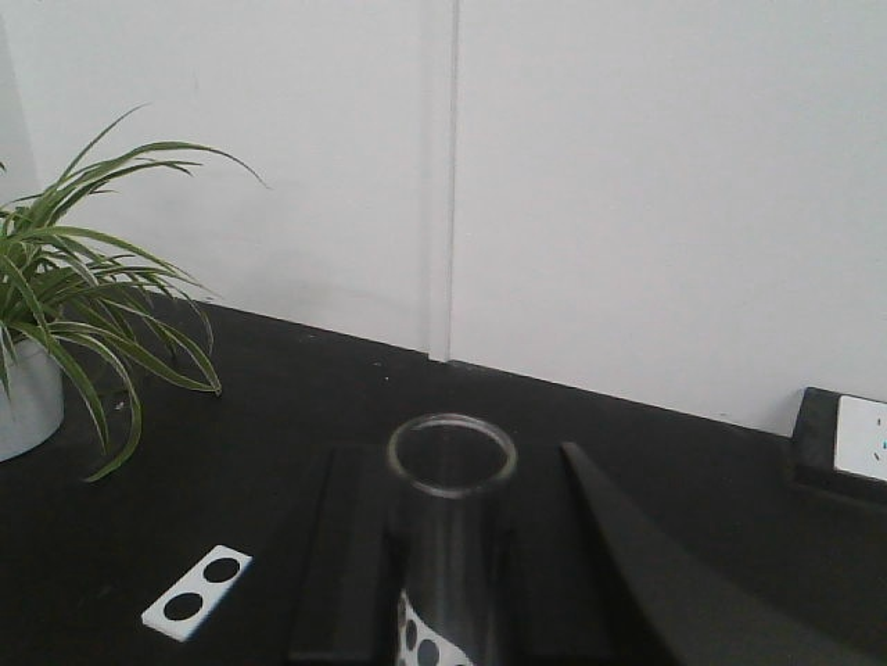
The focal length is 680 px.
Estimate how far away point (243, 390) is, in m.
0.842
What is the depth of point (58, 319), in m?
0.674
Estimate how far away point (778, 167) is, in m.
0.681
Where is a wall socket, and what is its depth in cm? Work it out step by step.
Position in the image: (861, 436)
Opposite edges: (860, 398), (860, 475)
Apparent span = 475 − 398 = 77 px
Actual span ≈ 8.2 cm
Depth = focal length × actual span / apparent span = 680 × 8.2 / 77 = 72.4 cm
